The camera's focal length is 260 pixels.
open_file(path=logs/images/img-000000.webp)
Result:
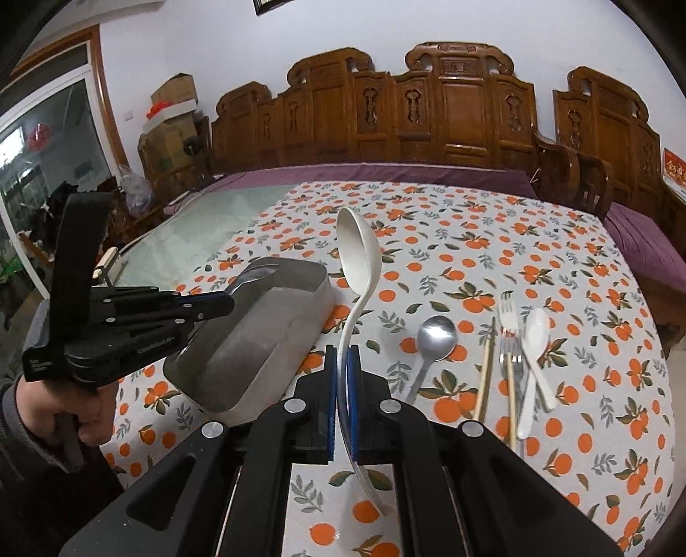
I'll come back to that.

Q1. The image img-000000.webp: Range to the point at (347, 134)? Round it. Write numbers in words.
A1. One hundred twenty-one centimetres.

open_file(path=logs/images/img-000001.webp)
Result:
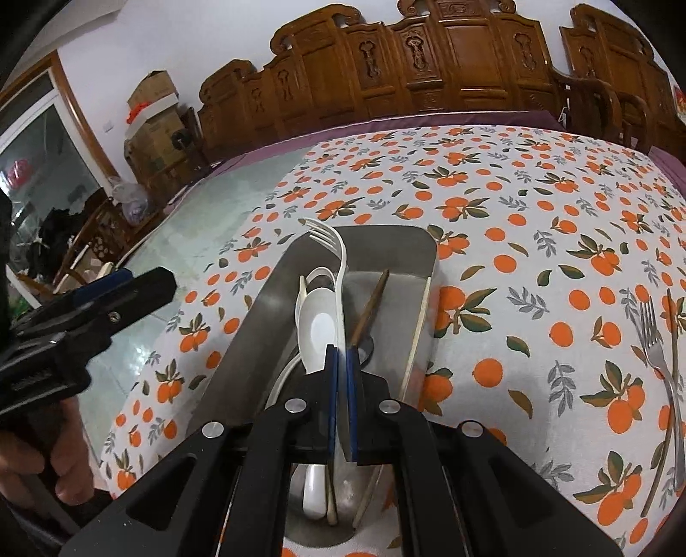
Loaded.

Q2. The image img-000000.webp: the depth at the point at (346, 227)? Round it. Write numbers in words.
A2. Seventeen centimetres.

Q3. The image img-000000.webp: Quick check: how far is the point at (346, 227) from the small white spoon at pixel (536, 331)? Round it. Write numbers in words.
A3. Twenty-four centimetres.

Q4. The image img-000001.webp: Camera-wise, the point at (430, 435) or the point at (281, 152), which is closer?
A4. The point at (430, 435).

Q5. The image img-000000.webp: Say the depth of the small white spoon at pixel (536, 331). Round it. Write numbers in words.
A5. Twenty-three centimetres.

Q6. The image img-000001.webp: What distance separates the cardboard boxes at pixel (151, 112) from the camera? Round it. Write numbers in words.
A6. One hundred thirteen centimetres.

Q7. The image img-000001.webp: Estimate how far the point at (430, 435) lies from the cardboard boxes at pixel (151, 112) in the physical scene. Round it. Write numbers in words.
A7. Two hundred ten centimetres.

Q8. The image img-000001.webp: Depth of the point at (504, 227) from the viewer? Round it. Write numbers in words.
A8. Twenty-two centimetres.

